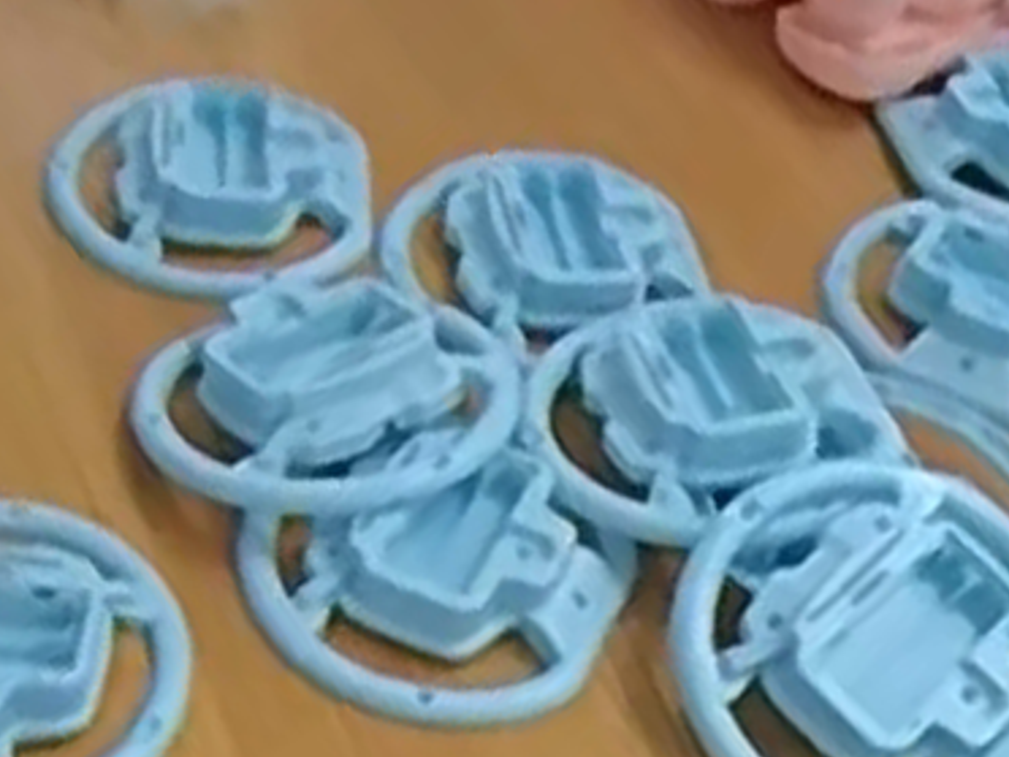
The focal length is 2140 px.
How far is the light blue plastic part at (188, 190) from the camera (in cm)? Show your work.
Endpoints: (41, 188), (371, 188)
Real size ≈ 10.3 cm
Size in pixels = 371 - 41 = 330 px
Depth = focal length * real size / size in pixels = 2140 * 10.3 / 330 = 66.8 cm
